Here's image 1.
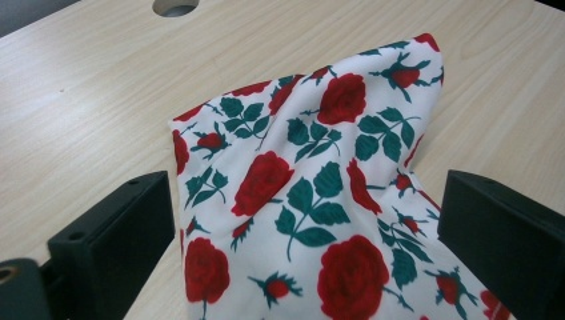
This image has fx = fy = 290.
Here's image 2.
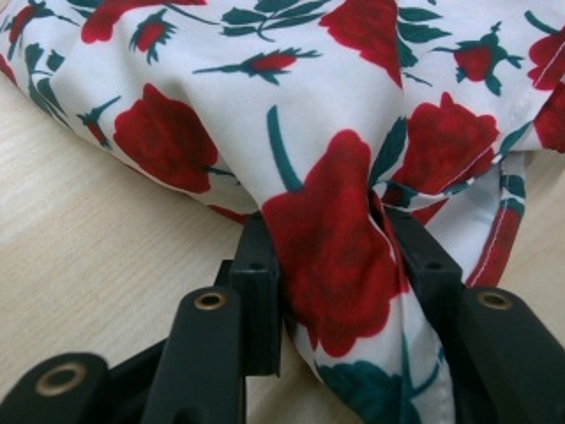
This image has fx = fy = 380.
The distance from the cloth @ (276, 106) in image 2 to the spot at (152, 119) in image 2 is 3.6 centimeters.
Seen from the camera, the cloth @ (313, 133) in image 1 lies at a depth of 16.5 centimeters.
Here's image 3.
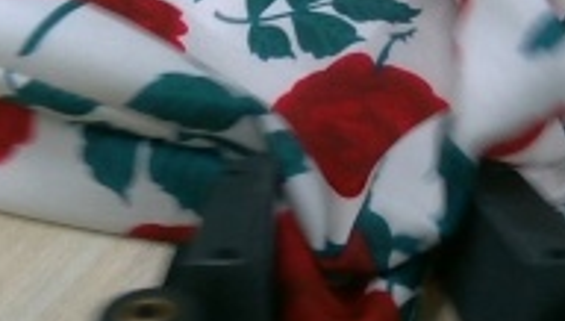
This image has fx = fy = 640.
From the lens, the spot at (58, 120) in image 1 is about 22.9 centimeters away.
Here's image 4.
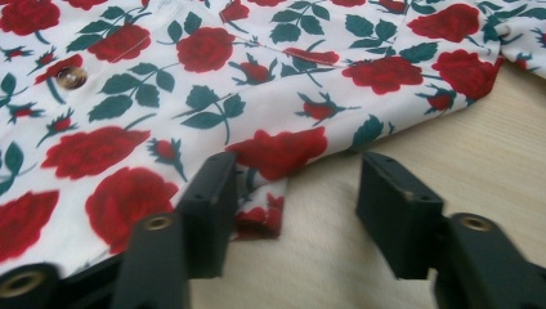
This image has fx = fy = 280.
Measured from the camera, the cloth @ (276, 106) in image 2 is 7.9 centimeters away.
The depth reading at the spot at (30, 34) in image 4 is 16.3 centimeters.
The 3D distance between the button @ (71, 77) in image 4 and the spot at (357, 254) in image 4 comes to 16.1 centimeters.
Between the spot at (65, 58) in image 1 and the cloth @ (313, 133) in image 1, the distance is 25.4 centimeters.
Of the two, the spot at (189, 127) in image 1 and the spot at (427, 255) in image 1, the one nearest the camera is the spot at (427, 255) in image 1.
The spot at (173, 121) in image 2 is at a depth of 9.3 centimeters.
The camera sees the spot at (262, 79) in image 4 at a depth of 14.4 centimeters.
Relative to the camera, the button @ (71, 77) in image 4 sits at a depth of 14.4 centimeters.
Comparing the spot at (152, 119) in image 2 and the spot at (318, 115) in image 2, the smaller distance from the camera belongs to the spot at (318, 115) in image 2.
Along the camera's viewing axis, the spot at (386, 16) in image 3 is 13.2 centimeters out.
